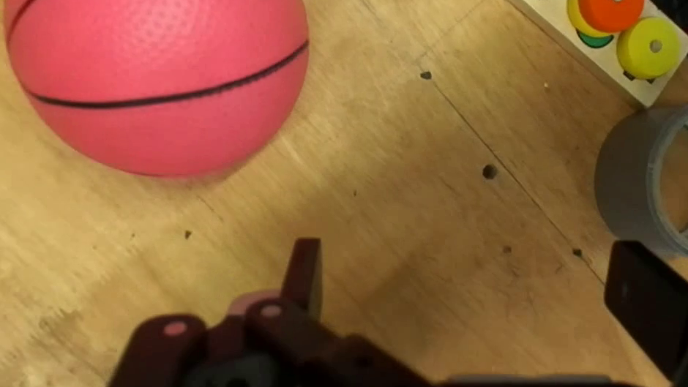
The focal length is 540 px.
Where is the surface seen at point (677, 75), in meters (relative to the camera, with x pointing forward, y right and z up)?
(0.338, 0.216, 0.077)

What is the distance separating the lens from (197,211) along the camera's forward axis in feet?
0.980

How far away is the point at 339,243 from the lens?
311 millimetres

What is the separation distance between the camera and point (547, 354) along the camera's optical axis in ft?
1.092

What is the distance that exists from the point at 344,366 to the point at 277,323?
2.5cm

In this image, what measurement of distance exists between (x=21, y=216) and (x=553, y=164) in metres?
0.302

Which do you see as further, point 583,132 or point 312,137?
point 583,132

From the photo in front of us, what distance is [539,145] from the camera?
12.86 inches

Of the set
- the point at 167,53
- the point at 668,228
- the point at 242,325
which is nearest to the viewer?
the point at 242,325

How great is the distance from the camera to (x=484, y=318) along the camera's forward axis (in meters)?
0.326

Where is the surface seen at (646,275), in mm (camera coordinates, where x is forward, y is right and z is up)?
(137, 79, -21)

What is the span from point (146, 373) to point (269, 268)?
0.209 metres

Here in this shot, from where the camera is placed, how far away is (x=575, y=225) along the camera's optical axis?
0.332m

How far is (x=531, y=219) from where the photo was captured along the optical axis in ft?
1.075

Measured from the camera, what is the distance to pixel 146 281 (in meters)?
0.296

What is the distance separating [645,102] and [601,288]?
11.9 centimetres

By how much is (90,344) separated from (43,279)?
0.042 metres

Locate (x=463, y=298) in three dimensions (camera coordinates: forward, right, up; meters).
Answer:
(0.323, 0.073, -0.064)

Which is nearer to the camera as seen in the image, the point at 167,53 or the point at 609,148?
the point at 167,53

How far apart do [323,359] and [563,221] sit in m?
0.277

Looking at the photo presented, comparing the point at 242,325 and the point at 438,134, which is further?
the point at 438,134

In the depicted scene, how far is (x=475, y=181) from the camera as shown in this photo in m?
0.321

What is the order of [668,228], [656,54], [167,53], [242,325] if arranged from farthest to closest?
[656,54]
[668,228]
[167,53]
[242,325]
